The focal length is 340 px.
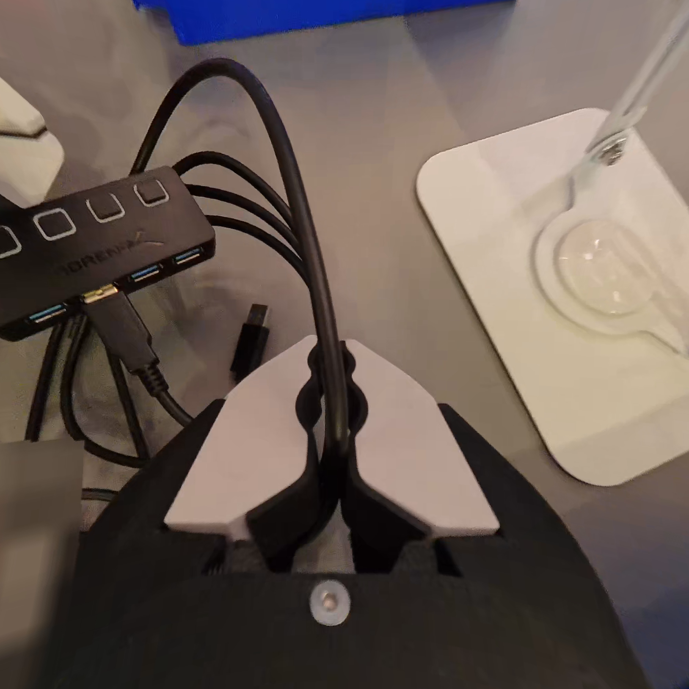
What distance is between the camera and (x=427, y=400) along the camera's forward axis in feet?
0.318

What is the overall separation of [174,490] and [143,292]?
165 millimetres

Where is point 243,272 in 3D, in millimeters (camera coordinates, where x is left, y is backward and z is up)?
(61, -206, 43)

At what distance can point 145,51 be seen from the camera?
0.245m

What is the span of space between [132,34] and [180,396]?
263mm

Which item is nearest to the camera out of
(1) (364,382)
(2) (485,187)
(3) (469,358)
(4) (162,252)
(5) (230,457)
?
(5) (230,457)

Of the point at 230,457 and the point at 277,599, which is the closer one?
the point at 277,599

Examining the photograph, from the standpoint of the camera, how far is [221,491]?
67 millimetres

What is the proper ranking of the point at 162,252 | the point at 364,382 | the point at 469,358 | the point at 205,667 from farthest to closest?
the point at 469,358 > the point at 162,252 > the point at 364,382 > the point at 205,667

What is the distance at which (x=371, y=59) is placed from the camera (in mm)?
262

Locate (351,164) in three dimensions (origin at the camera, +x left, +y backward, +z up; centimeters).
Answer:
(-0.4, -23.5, 11.9)

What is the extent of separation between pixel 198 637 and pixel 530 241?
0.824ft

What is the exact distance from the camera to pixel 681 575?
181mm

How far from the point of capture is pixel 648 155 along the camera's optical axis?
0.831 ft

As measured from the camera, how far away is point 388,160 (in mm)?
239

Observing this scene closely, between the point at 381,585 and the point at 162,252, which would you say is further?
the point at 162,252

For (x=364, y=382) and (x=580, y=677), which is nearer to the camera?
(x=580, y=677)

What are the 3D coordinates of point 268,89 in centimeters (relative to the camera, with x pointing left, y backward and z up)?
(5.3, -24.6, 17.7)

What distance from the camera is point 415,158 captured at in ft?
0.791

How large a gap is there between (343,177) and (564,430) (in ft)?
0.670

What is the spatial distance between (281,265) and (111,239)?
0.309ft

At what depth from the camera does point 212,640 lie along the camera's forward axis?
4.3cm

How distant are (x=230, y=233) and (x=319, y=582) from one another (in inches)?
8.04
